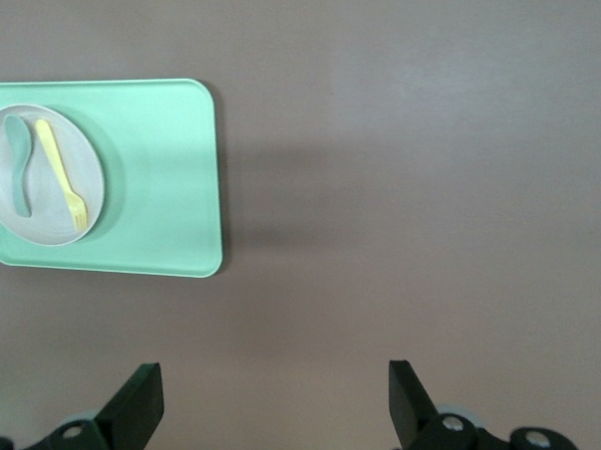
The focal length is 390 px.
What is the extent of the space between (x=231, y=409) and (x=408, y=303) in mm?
333

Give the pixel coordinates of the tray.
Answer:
[169, 176]

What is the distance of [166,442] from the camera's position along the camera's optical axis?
25.79 inches

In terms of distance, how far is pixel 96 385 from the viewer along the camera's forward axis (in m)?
0.647

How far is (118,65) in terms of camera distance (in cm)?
49.5

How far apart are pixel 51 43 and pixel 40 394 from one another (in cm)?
58.1

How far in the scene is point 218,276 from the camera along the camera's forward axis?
0.554 metres

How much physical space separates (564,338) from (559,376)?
0.057 m

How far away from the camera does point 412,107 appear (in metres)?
0.453

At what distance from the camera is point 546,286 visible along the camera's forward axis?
1.580 ft

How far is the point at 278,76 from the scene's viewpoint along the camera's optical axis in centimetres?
46.7

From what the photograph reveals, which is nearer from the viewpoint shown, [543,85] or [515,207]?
[543,85]

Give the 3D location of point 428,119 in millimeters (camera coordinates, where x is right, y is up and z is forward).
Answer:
(150, 124, 454)

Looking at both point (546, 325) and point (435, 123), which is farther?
point (546, 325)

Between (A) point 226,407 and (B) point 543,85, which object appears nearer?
(B) point 543,85

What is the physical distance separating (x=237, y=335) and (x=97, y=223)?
262 millimetres

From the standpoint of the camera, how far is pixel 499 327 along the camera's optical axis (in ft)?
1.658

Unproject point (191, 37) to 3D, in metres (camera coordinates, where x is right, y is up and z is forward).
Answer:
(-0.133, 0.230, 0.471)
